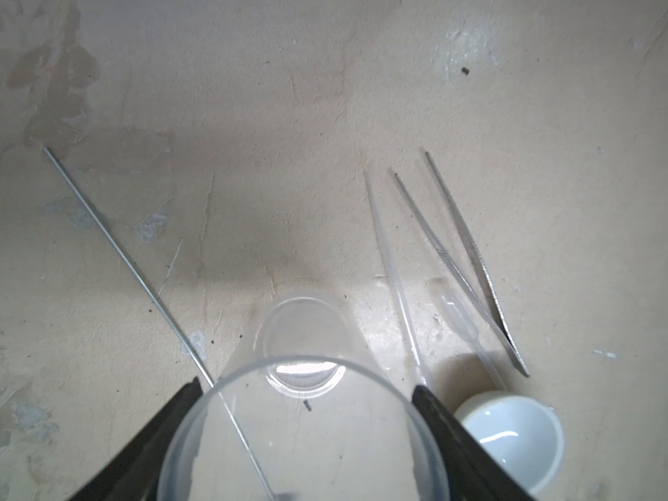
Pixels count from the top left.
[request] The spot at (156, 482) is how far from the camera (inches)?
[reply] Approximately 2.6 in.
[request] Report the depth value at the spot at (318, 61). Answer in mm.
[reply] Maybe 147 mm.
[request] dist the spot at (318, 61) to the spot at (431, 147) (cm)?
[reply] approx 7.5 cm
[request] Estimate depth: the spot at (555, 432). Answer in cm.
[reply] About 17.4 cm.
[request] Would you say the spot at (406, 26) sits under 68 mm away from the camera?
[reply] No.
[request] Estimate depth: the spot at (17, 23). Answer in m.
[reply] Around 0.124 m.
